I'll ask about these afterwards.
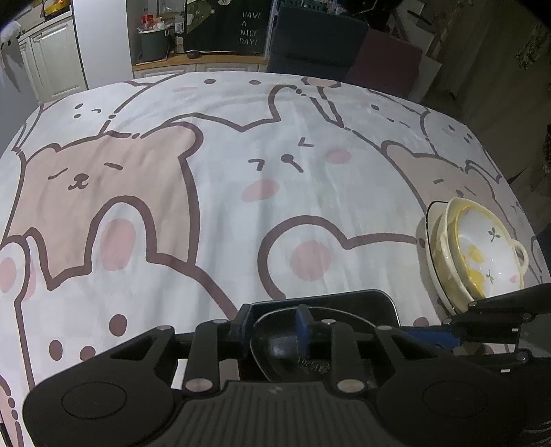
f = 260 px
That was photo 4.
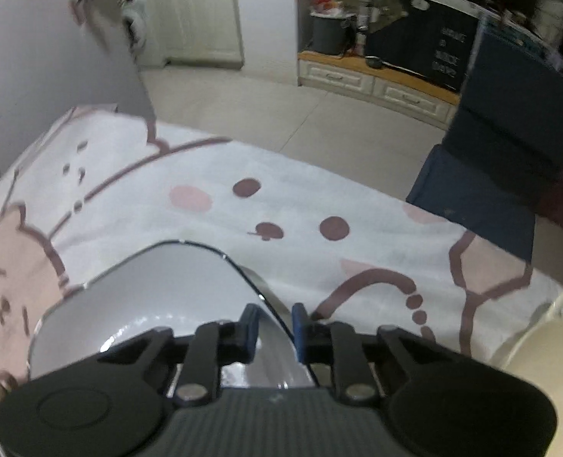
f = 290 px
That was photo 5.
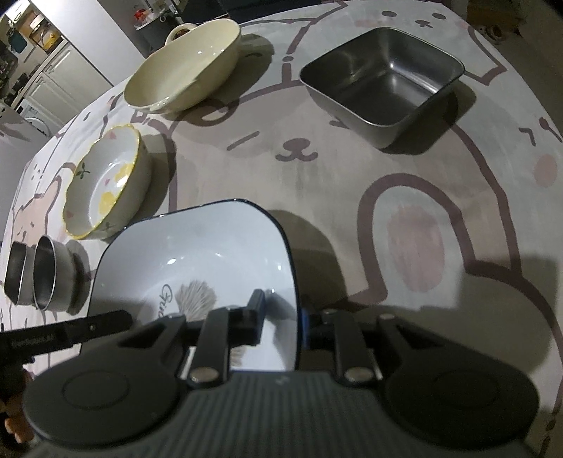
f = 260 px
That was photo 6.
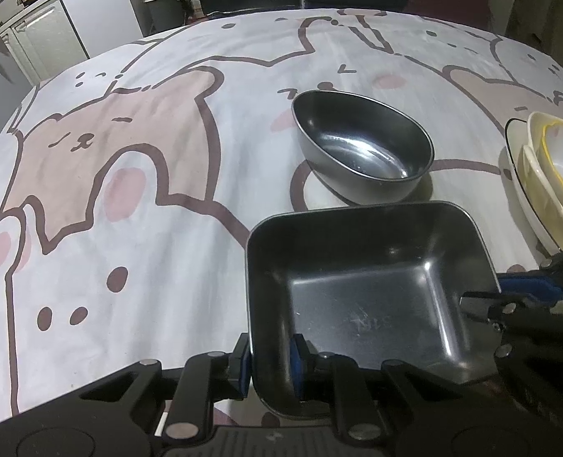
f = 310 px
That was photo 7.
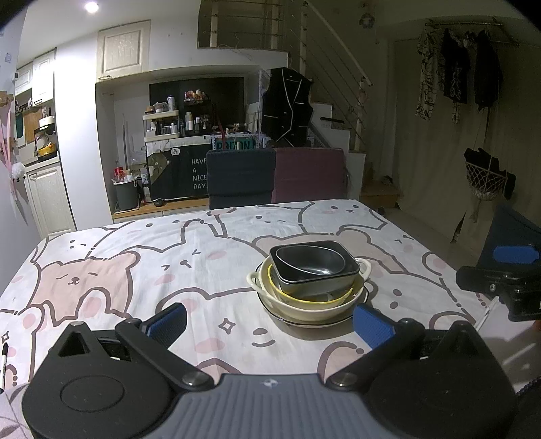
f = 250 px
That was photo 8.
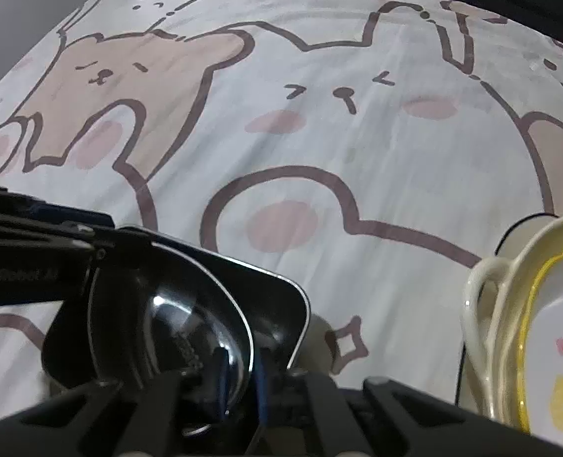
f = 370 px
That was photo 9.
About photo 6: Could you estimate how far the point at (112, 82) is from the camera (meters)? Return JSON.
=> {"estimate_m": 1.619}
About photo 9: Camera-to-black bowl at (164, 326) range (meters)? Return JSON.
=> {"estimate_m": 0.176}
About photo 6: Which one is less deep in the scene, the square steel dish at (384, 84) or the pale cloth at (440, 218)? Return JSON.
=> {"estimate": "pale cloth"}
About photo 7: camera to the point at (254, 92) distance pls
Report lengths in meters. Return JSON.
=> {"estimate_m": 0.317}
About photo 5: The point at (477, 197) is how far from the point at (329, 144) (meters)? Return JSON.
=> {"estimate_m": 0.843}
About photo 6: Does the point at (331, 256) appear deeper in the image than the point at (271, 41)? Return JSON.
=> {"estimate": false}
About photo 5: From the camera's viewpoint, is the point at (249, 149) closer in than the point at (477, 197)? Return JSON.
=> {"estimate": true}
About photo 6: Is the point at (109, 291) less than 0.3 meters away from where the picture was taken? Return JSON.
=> {"estimate": true}
